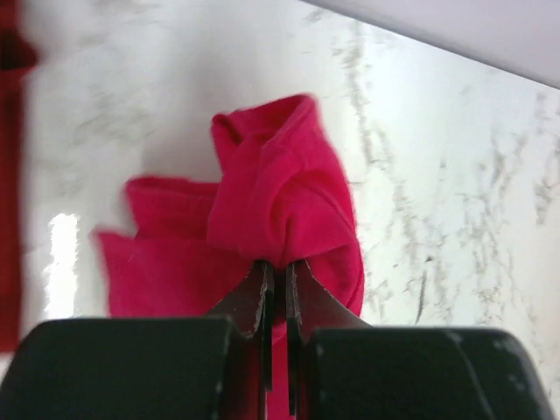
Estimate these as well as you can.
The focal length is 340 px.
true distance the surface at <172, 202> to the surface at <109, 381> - 17.1 centimetres
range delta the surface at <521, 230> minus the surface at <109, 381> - 31.5 centimetres
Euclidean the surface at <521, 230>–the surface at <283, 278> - 34.0 centimetres
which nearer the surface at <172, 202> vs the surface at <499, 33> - the surface at <172, 202>
